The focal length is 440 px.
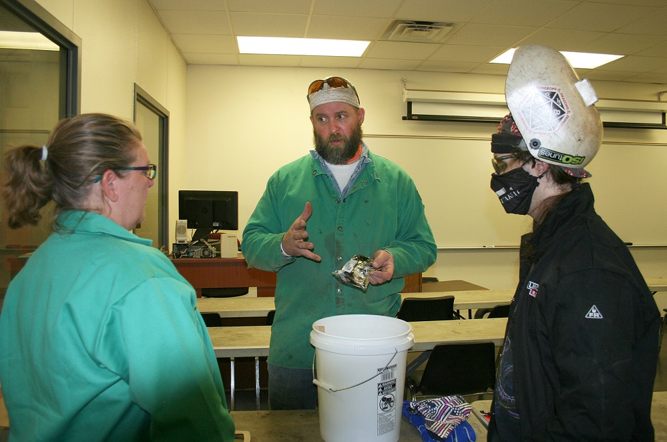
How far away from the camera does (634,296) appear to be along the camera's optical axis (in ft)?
2.90

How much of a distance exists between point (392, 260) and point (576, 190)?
0.75 meters

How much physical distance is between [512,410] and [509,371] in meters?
0.09

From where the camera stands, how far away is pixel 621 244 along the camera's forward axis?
0.97m

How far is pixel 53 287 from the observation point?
86 centimetres

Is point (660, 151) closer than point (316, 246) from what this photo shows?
No

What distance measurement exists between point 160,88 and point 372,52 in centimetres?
259

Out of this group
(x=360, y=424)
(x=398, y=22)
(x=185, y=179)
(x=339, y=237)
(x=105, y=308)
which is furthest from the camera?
(x=185, y=179)

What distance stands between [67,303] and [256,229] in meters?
1.10

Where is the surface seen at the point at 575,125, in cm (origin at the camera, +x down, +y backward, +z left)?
(-22, -102, -55)

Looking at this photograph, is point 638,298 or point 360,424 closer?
point 638,298

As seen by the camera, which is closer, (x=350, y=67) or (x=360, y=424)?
(x=360, y=424)

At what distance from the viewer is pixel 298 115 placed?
6.19m

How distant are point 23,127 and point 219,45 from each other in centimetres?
339

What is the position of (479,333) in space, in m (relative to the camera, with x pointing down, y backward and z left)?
(0.65, -2.58, -0.85)

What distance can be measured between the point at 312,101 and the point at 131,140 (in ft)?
3.56

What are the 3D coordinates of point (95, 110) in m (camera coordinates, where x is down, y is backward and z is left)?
(-0.78, -3.14, 1.68)

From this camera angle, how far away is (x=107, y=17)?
3293 mm

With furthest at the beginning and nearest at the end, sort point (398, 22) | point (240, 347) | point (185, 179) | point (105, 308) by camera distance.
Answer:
1. point (185, 179)
2. point (398, 22)
3. point (240, 347)
4. point (105, 308)

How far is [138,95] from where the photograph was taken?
406 centimetres

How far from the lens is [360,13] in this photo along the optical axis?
4465 mm

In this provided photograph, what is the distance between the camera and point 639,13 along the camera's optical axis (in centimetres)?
441

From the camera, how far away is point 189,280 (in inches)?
172
